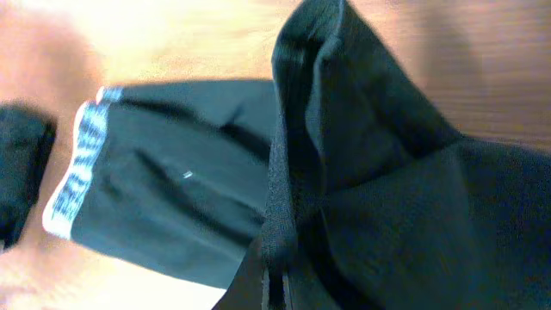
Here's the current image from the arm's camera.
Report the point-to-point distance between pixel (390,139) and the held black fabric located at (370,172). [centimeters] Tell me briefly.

distance from pixel (390,139) to the held black fabric located at (370,172) is roughly 3.1cm

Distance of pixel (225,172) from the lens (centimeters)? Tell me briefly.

From where the picture was taken, pixel (225,172) is about 26.7cm away.

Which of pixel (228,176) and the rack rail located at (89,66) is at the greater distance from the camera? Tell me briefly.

I can't tell, because I don't see any rack rail.

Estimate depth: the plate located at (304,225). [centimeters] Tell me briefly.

There isn't a plate in this view.

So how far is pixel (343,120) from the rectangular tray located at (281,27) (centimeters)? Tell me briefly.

No rectangular tray in view, so I can't say.

